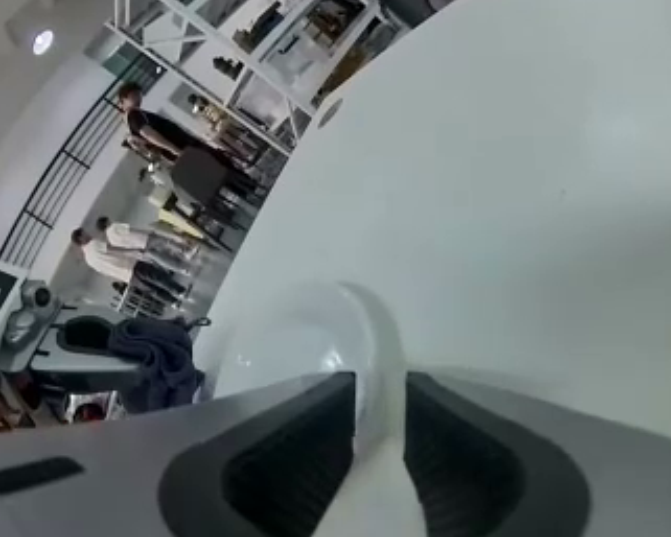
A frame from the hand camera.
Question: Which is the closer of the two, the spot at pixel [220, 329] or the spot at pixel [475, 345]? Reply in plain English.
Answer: Comparing how far the spot at pixel [220, 329] and the spot at pixel [475, 345] are from the camera, the nearer is the spot at pixel [475, 345].

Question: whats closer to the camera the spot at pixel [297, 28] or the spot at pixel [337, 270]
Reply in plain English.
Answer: Looking at the spot at pixel [297, 28] and the spot at pixel [337, 270], what sits nearer the lens is the spot at pixel [337, 270].

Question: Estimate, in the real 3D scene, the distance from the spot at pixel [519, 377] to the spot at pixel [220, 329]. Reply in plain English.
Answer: Going straight from the spot at pixel [519, 377] to the spot at pixel [220, 329] covers 38.1 centimetres.

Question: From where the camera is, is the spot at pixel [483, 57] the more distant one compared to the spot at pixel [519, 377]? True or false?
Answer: true

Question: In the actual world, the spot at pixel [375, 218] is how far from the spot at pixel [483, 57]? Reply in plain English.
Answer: The 3D distance between the spot at pixel [375, 218] and the spot at pixel [483, 57] comes to 16.2 centimetres.

